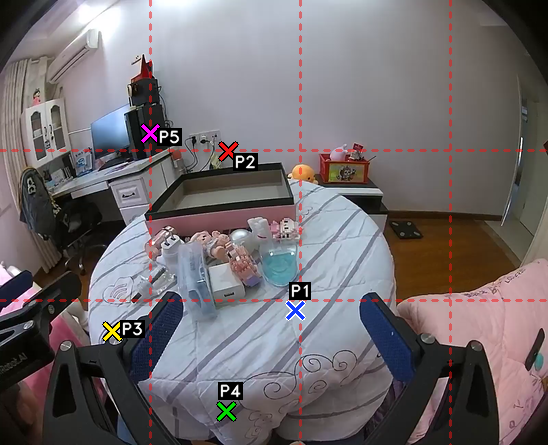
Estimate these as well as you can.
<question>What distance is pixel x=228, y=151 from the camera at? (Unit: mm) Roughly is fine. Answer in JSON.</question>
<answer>{"result_mm": 1490}</answer>
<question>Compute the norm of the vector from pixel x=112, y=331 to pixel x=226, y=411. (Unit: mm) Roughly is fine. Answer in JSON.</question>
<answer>{"result_mm": 178}</answer>
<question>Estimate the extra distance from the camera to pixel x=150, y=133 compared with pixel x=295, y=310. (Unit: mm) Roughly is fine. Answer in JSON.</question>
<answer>{"result_mm": 913}</answer>
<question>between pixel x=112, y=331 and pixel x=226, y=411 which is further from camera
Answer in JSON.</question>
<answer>{"result": "pixel x=112, y=331"}</answer>
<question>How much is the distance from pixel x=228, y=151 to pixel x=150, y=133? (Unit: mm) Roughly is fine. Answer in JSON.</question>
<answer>{"result_mm": 609}</answer>
